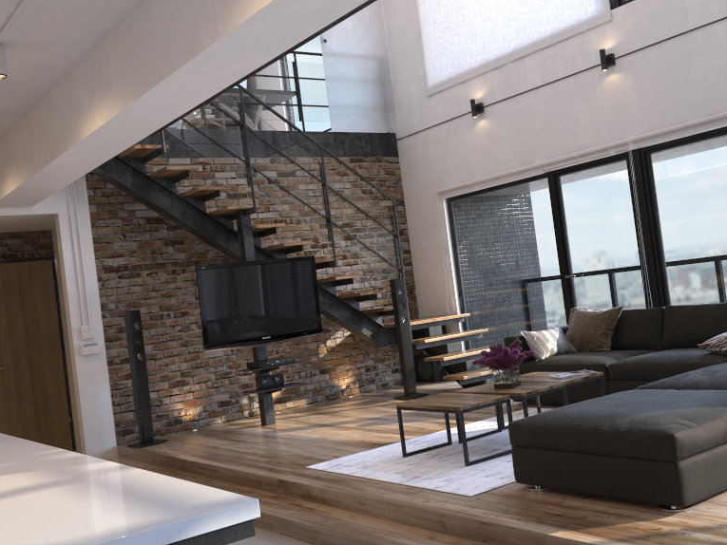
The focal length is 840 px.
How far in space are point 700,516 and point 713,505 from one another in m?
0.17

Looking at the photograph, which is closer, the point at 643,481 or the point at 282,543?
the point at 643,481

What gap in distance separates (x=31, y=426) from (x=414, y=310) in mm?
4351

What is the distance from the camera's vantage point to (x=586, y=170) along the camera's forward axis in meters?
7.81

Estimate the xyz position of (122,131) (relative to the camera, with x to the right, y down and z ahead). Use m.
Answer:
(-1.43, -0.84, 5.08)

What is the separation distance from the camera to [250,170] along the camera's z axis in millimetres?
7725

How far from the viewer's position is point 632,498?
3.64 meters

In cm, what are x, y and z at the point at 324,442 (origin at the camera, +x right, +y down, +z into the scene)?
(-29, 130, 644)

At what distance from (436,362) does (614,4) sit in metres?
3.95

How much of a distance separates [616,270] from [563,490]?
3.93 m

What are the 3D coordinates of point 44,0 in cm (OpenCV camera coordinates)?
(-152, -130, 411)

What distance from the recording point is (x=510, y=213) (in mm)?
8650

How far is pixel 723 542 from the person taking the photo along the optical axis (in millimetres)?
3049

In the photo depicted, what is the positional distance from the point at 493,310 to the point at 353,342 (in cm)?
161

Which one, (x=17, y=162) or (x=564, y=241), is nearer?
(x=17, y=162)

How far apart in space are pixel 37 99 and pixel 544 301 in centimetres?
498

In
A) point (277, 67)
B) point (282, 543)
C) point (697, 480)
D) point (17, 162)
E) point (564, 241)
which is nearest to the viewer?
point (697, 480)

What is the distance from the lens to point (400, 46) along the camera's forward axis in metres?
9.79

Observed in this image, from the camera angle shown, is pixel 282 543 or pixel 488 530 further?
pixel 282 543

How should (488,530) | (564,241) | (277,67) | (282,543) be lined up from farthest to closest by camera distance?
(277,67), (564,241), (282,543), (488,530)

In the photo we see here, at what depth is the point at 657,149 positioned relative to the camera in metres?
7.14

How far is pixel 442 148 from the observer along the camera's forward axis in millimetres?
9342

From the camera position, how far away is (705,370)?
4.87m
